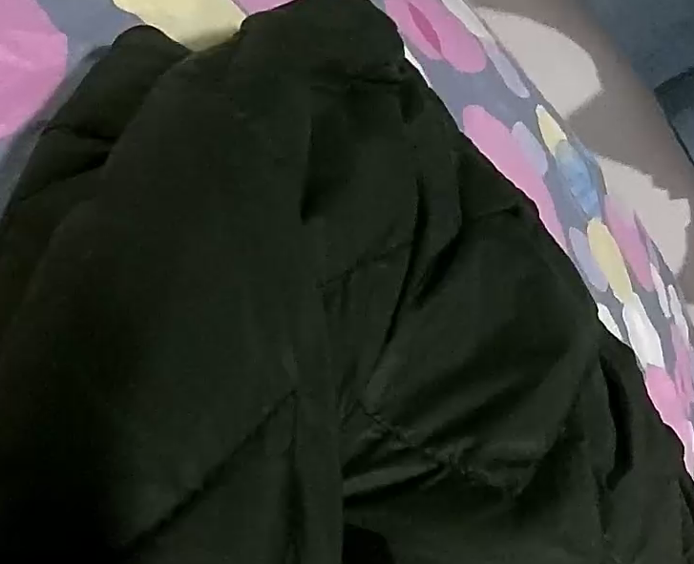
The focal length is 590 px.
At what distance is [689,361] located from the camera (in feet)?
2.71

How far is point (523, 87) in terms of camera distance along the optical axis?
0.67m

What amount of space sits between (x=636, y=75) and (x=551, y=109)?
26.5cm

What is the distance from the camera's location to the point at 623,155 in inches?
37.07

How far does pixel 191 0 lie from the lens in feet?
0.84

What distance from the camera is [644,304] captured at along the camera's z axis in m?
0.69

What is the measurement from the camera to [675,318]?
0.84m

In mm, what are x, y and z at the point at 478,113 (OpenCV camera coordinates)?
(122, -153, 514)

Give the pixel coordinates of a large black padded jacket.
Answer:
[250,331]

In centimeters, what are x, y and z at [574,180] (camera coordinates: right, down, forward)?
(27.2, -12.3, 66.2)

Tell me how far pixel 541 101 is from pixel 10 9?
0.66m

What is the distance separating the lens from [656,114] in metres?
0.88

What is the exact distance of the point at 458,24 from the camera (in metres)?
0.61

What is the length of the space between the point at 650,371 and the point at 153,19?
59.8cm
